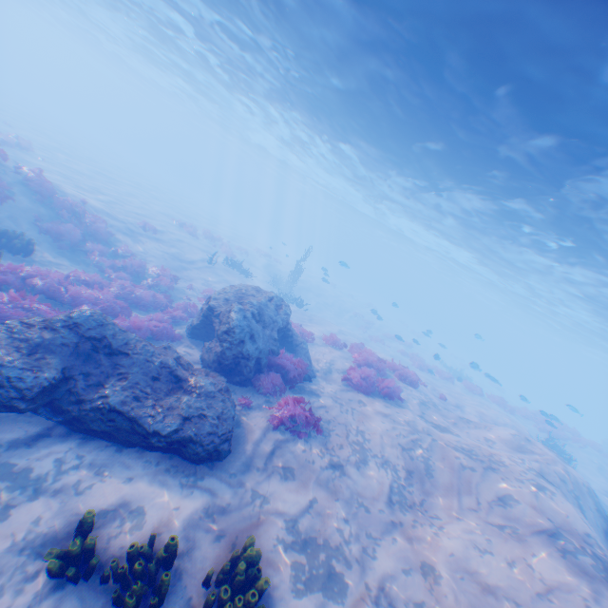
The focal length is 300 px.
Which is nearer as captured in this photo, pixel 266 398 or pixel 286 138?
pixel 266 398

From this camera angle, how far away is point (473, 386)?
26.3 m

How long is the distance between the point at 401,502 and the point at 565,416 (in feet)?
290

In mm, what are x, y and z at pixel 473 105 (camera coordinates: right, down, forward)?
(6476, -7564, 11609)

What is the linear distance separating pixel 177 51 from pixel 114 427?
32.7 metres

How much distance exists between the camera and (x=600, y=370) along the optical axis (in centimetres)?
6631

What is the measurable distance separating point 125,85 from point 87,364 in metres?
101

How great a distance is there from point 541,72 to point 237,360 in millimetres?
12149

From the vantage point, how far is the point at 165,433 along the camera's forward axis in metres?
5.85

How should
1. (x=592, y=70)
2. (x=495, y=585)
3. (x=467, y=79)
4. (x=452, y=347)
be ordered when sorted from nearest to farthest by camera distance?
(x=495, y=585), (x=592, y=70), (x=467, y=79), (x=452, y=347)

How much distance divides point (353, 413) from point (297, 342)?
428 centimetres

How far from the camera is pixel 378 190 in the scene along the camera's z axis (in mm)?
31453

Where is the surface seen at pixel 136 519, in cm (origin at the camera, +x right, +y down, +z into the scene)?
(-273, 350, 495)

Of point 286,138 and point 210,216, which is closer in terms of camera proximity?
point 286,138

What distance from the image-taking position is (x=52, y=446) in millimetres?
5484

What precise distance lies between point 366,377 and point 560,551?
733 centimetres

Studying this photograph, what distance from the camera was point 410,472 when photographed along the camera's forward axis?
27.6ft

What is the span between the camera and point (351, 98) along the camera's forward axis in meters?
16.5

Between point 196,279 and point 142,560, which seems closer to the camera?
point 142,560

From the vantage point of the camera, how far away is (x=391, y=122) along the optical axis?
646 inches

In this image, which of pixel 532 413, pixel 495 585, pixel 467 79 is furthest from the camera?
pixel 532 413

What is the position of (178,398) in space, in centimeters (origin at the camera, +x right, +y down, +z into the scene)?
(-272, 204, 656)

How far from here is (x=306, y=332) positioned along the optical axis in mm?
17062
